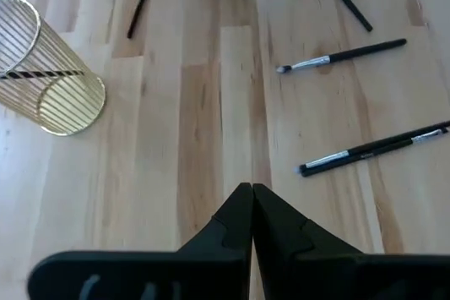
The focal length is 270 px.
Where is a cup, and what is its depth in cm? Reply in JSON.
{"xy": [30, 67], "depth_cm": 20.5}
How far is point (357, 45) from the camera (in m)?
0.289
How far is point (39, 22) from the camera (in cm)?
20.6
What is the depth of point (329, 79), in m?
0.278
